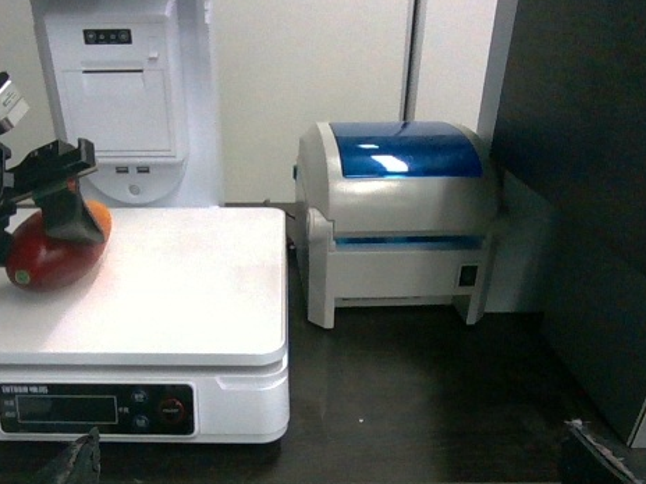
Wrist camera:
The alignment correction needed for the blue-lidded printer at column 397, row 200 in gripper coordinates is 93 mm right and 83 mm down.
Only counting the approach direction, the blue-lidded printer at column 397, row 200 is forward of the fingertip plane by 400 mm.
